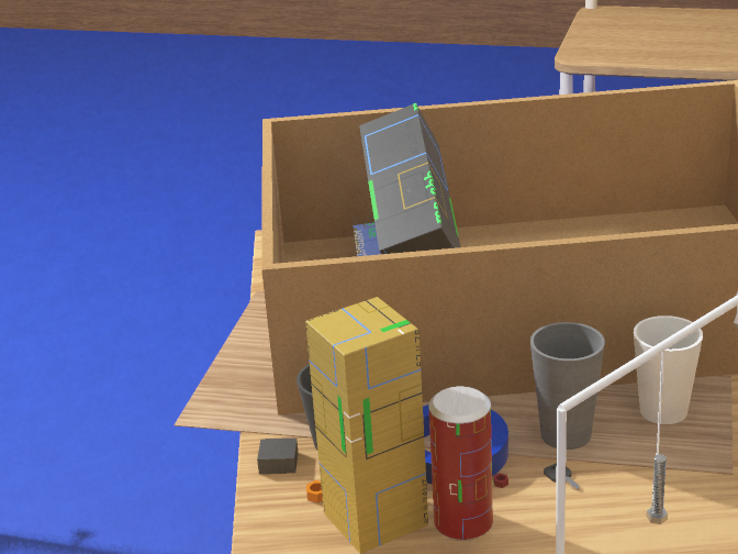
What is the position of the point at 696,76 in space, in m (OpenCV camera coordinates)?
(0.698, -0.427, 2.801)

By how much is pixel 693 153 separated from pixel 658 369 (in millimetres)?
500

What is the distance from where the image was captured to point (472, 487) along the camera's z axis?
113.6cm

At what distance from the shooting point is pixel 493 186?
1.682 m

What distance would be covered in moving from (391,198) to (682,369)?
1.280 feet

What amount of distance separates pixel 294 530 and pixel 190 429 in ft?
4.476

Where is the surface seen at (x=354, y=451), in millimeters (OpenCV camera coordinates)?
(-12, 147, 1108)

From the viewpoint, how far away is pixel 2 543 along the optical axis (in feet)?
7.418

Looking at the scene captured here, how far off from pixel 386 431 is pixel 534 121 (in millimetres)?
647

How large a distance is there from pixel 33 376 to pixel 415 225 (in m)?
1.520

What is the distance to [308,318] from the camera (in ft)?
4.285

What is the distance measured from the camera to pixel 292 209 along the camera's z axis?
1677 mm

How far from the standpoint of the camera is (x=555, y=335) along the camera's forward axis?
1.277 m

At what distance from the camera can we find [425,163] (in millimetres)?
1486

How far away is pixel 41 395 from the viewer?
8.755ft

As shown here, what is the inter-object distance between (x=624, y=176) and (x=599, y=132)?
0.237ft

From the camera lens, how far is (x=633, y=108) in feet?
5.395

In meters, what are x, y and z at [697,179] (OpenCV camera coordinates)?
(0.425, -0.125, 1.698)
